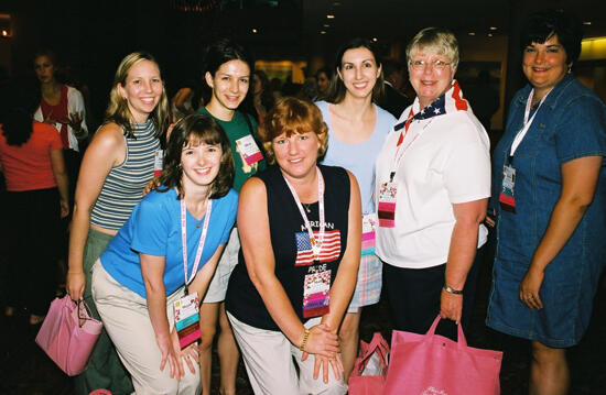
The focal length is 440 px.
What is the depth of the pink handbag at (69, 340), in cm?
197.0
